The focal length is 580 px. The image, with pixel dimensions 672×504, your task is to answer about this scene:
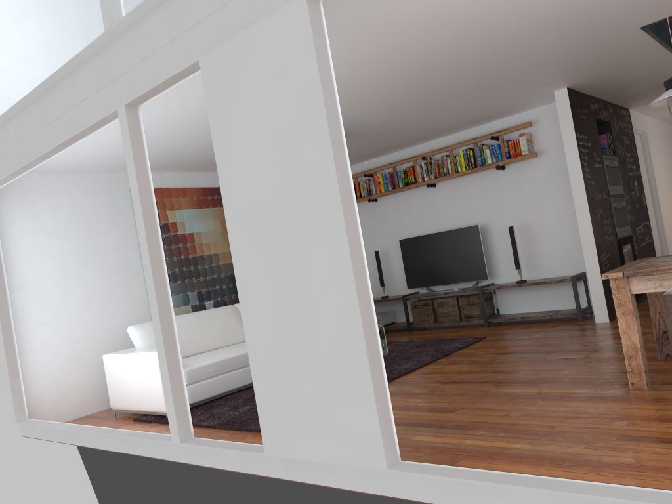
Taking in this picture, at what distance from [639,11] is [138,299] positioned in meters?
5.44

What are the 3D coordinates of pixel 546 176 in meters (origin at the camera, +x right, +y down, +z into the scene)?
(2.50, -0.90, 6.91)

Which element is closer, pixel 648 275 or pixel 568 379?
pixel 648 275

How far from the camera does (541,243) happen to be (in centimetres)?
702

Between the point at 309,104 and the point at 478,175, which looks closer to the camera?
the point at 309,104

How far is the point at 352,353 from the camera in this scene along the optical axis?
8.41 feet

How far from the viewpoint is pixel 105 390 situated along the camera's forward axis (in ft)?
19.9

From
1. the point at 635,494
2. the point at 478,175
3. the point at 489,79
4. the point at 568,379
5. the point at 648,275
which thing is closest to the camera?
the point at 635,494

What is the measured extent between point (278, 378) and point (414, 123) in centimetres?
440

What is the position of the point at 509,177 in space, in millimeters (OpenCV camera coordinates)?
(2148, -922, 7200)

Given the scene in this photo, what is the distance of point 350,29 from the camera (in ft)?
12.0

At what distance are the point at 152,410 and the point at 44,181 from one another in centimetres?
262

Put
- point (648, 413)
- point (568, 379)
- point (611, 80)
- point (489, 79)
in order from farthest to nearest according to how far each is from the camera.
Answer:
point (611, 80) → point (489, 79) → point (568, 379) → point (648, 413)

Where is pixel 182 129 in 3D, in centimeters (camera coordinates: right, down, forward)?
(-138, -110, 524)

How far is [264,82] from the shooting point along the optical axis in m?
2.76

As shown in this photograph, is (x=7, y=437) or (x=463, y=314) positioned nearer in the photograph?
(x=7, y=437)

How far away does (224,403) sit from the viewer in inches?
204

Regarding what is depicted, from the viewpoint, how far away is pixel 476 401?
3.93 metres

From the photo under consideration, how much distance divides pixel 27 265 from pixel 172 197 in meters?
1.86

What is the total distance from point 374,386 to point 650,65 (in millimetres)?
5069

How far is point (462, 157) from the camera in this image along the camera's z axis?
291 inches

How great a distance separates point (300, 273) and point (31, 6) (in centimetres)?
520

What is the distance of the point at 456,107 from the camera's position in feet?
20.3
